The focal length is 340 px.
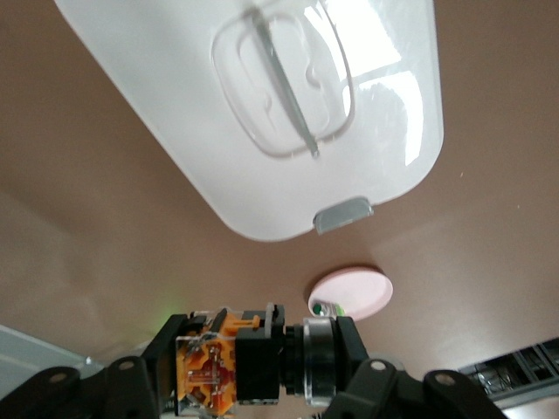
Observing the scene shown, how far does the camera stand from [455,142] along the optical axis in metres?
0.50

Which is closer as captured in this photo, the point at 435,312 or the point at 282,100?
the point at 282,100

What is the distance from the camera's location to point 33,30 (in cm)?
35.0

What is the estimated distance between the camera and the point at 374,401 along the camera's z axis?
89mm

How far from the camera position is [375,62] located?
26.2 centimetres

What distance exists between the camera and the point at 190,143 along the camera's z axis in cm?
29.1

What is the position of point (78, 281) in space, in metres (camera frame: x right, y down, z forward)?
(-0.370, 0.124, 0.608)

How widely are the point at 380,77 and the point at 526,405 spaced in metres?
1.78

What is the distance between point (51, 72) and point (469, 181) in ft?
1.98

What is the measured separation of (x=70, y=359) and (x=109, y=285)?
0.973 feet

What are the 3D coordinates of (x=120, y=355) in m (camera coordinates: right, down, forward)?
(-0.384, 0.338, 0.795)

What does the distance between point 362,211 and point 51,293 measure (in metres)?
0.60

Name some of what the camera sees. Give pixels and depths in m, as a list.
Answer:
- orange switch (229, 367): 0.131 m

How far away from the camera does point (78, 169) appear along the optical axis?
461 millimetres

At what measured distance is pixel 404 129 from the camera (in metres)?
0.30

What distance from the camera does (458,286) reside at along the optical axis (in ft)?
2.49

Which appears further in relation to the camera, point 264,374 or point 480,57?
point 480,57

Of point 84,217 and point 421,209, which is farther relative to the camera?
point 421,209
